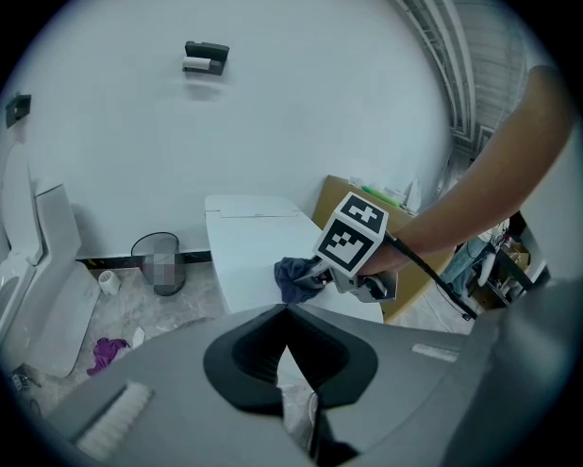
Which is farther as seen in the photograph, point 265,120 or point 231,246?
point 265,120

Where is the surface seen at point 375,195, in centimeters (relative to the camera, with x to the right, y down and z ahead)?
(45.4, -20.3, 69.3)

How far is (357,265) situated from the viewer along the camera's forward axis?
163 millimetres

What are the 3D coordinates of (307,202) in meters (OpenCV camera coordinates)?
(0.107, -0.214, 0.963)

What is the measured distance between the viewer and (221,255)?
301 millimetres

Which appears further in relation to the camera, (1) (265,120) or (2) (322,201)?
(2) (322,201)

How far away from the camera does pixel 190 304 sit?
58.2 cm

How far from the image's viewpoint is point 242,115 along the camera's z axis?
50.6 cm

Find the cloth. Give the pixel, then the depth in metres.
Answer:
(291, 275), 0.266 metres

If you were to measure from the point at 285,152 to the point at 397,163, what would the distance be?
4.056 ft

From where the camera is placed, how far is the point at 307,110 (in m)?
0.603

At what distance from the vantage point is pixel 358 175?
3.391ft

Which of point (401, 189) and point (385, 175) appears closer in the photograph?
point (385, 175)

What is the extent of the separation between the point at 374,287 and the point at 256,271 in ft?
0.752

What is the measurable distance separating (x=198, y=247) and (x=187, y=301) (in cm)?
32.3

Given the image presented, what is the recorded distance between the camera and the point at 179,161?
492 mm

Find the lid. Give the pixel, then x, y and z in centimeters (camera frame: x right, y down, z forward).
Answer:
[250, 243], at (-10.7, 2.7, 36.2)

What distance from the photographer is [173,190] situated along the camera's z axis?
0.540 meters

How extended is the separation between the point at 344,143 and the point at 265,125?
53.3cm
